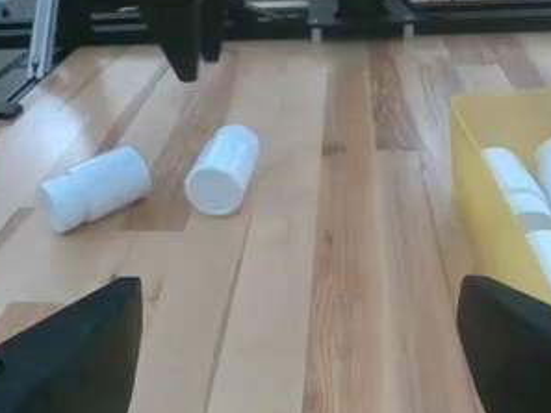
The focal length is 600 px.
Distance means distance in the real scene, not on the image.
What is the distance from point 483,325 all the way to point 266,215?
1.042ft

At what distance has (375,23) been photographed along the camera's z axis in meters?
0.70

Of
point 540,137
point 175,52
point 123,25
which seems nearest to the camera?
point 175,52

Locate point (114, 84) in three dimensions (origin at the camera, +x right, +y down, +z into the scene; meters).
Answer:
(-0.175, -0.132, 0.638)

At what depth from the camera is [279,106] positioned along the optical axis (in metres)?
0.56

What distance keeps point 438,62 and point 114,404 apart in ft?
2.00

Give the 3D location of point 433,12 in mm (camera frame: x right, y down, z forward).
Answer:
(191, -238, 738)

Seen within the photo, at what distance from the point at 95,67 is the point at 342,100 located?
0.30 metres

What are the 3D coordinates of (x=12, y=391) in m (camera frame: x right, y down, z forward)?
(-0.028, 0.020, 0.063)

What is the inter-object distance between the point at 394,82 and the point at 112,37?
370 millimetres

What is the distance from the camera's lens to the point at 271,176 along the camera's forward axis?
1.495 feet

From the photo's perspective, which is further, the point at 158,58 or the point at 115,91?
the point at 158,58

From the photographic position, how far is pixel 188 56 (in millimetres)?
374

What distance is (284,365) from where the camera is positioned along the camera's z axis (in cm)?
30.1

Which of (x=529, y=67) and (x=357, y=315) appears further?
(x=529, y=67)

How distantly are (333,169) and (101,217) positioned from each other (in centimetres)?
17.6

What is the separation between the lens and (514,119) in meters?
0.40

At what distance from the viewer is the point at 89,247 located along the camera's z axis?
15.34 inches

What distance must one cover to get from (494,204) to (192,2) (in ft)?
0.67

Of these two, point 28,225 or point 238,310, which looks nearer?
point 238,310

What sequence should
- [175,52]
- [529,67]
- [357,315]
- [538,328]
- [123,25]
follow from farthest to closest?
1. [123,25]
2. [529,67]
3. [175,52]
4. [357,315]
5. [538,328]

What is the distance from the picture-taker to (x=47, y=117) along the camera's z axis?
57.0cm

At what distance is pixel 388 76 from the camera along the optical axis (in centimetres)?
61.2
